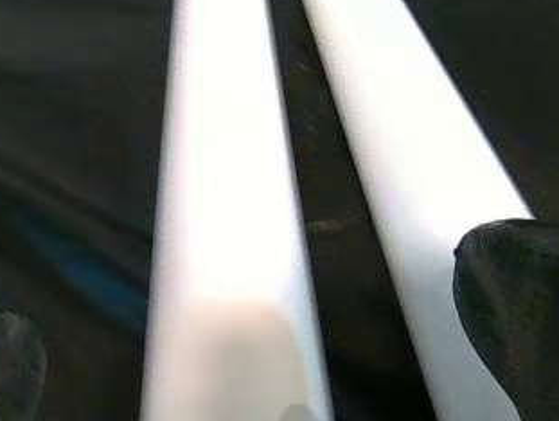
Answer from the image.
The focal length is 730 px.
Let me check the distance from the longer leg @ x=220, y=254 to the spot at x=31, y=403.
5.9 cm
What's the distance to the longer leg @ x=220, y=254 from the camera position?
14.4 cm
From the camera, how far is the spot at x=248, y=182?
15.8 cm
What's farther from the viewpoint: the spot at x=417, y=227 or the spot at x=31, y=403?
the spot at x=417, y=227
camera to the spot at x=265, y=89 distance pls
18.5 cm
